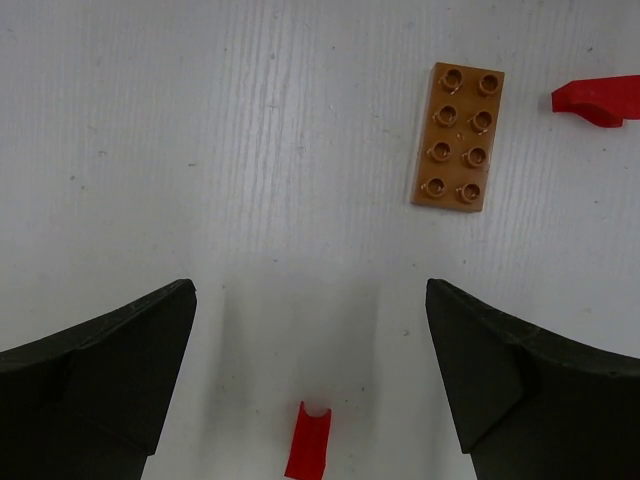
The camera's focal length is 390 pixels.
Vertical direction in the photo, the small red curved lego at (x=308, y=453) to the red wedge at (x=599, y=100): up.
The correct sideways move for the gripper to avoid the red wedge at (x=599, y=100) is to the left.
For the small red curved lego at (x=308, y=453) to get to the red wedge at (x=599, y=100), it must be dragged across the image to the right.
